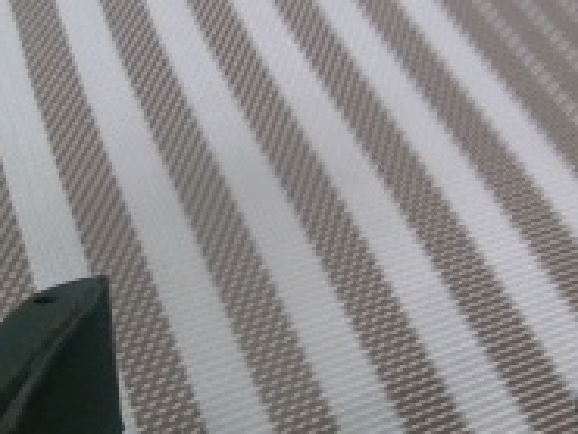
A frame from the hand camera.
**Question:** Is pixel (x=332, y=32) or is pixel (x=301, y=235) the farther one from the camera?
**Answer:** pixel (x=332, y=32)

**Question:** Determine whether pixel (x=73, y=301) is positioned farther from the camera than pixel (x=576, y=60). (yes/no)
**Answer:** no

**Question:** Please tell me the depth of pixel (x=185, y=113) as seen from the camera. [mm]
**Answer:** 166 millimetres

